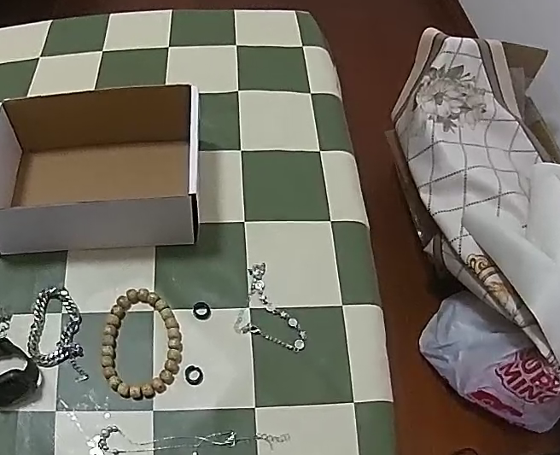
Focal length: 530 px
The camera is separated from pixel (x=316, y=141) by five hundred twenty-four millimetres.
Pixel (x=297, y=60) is at a depth of five hundred eighty-eight millimetres.
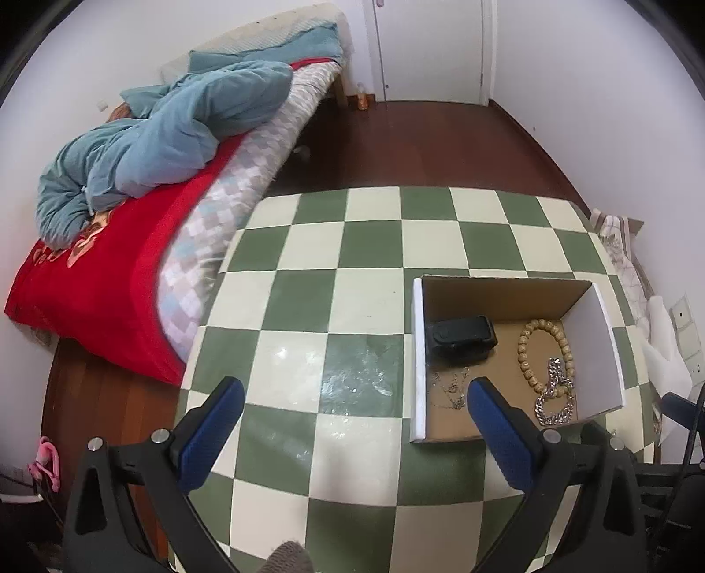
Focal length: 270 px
The camera is separated from pixel (x=450, y=365) by two hundred thirty-six millimetres.
Pixel (x=420, y=163) is at a depth of one thousand one hundred ninety-nine millimetres.
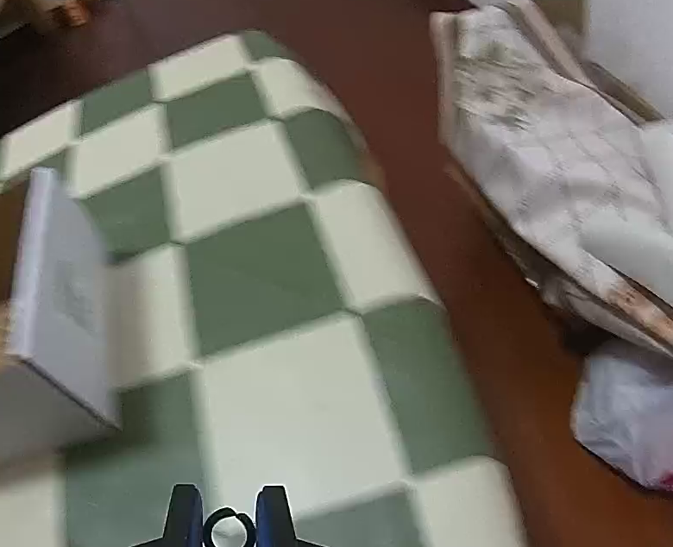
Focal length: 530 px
The camera is separated from pixel (x=293, y=418) by two hundred fifteen millimetres.
Pixel (x=483, y=109) is at a depth of six hundred forty-one millimetres.
